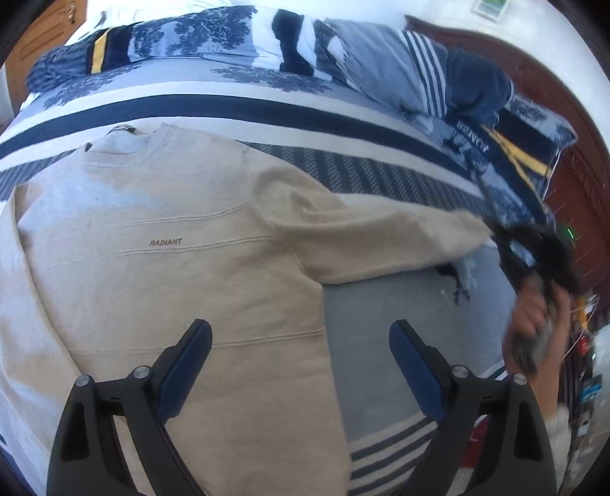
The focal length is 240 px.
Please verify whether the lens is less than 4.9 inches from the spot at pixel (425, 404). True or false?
True.

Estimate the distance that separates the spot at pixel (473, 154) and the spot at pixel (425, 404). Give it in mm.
758 millimetres.

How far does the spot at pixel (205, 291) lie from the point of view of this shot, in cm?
20 centimetres.

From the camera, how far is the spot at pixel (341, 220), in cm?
27 centimetres.

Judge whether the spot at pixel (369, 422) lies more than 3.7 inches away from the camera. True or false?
True.

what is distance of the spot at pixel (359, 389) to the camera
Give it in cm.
20 centimetres.

